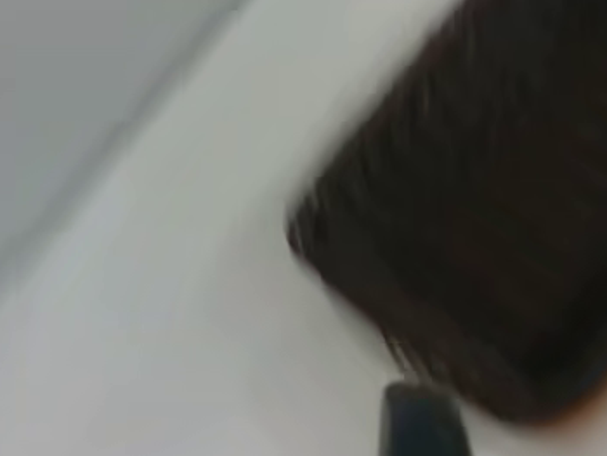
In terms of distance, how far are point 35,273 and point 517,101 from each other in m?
0.39

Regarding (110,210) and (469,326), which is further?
(110,210)

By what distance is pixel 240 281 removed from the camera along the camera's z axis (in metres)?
0.76

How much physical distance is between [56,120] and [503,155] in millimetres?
329

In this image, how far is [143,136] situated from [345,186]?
22.0 centimetres

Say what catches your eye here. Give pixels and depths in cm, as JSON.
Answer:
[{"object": "black basket", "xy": [567, 153], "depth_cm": 69.0}]

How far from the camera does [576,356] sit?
2.038 feet

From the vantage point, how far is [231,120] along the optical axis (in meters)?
0.81

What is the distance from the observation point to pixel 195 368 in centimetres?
74.9

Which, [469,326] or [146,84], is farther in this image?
[146,84]

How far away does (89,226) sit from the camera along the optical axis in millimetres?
823

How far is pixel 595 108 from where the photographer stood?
2.282 feet

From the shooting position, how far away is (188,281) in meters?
0.78

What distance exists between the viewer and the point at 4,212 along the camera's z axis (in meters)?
0.80

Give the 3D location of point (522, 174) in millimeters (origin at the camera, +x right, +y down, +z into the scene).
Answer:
(141, -35, 693)

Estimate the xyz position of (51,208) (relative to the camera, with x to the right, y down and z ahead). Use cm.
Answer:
(-20.1, -1.5, 83.6)

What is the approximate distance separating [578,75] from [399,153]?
0.13 m
